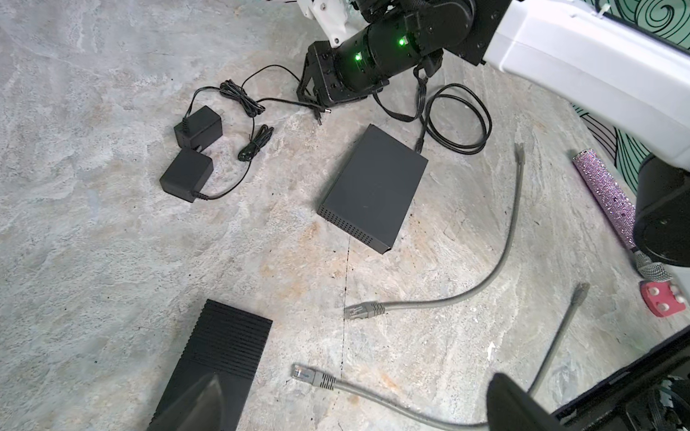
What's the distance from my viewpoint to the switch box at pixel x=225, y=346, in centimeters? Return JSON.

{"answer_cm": 28.9}

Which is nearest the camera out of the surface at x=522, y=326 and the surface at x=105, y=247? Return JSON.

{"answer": "surface at x=105, y=247"}

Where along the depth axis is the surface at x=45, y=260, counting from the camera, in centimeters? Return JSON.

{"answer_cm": 30.4}

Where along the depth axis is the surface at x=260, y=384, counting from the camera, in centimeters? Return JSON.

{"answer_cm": 30.8}

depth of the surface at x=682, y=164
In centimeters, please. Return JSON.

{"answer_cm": 21.4}

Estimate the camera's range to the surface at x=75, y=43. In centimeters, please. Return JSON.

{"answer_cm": 41.5}

